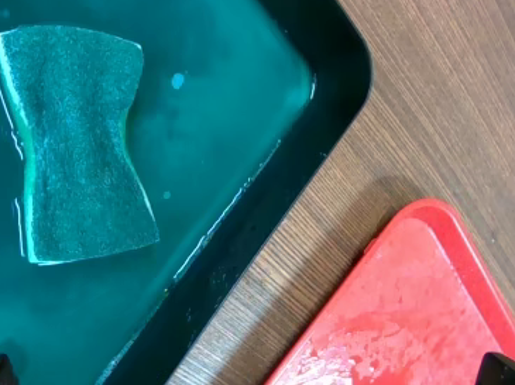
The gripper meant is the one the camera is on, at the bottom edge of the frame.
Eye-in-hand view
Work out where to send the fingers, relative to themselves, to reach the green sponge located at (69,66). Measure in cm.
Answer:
left 6.6 cm, up 4.8 cm, forward 10.7 cm
